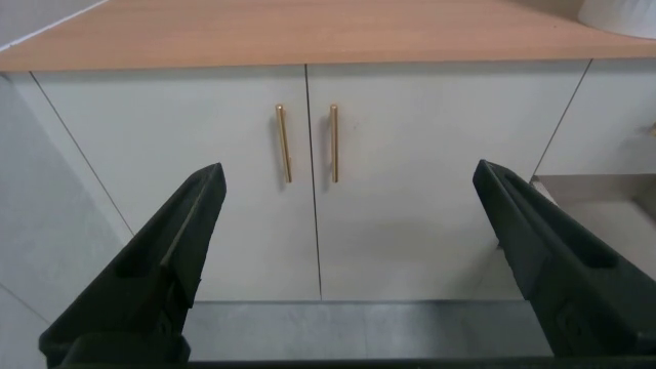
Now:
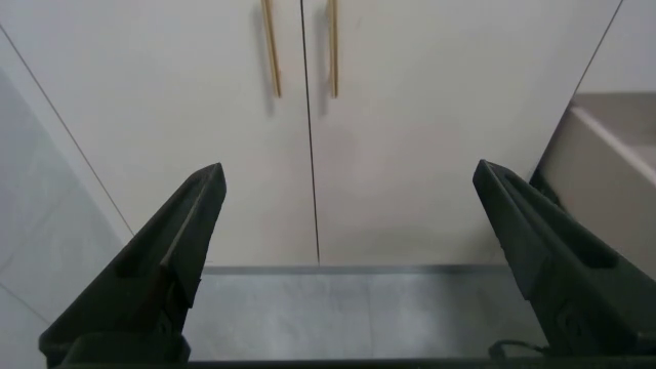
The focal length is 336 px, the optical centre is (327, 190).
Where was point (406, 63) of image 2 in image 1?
[394, 155]
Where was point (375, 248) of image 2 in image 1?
[371, 286]
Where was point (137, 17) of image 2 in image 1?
[176, 126]
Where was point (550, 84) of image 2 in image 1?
[516, 168]
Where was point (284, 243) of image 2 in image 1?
[291, 283]
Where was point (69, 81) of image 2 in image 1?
[116, 168]
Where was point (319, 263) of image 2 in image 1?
[321, 297]
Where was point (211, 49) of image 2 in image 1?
[234, 146]
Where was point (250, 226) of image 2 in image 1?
[262, 270]
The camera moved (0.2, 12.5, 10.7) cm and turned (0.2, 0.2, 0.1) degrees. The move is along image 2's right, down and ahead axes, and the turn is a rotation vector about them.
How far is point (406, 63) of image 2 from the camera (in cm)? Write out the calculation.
In image 1: (394, 155)
Lens distortion: small
Corrected for the turn = (394, 155) rotated by (-0.2, -0.2, -0.1) degrees = (393, 156)
Parallax in y = 156 - 63 = 93 px
Pixels from centre = 156 - 190 = -34 px
Depth = (focal length * move down - pixels from centre * move ahead) / parallax = (336 * 12.5 - (-34) * 10.7) / 93 = (4200 - (-363.8)) / 93 = 4563.8 / 93 = 49.1 cm
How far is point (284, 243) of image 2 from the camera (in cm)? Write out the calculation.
In image 1: (291, 283)
Lens distortion: small
Corrected for the turn = (291, 283) rotated by (-0.2, -0.2, -0.1) degrees = (290, 284)
Parallax in y = 284 - 243 = 41 px
Pixels from centre = 284 - 190 = 94 px
Depth = (focal length * move down - pixels from centre * move ahead) / parallax = (336 * 12.5 - 94 * 10.7) / 41 = (4200 - 1005.8) / 41 = 3194.2 / 41 = 77.9 cm
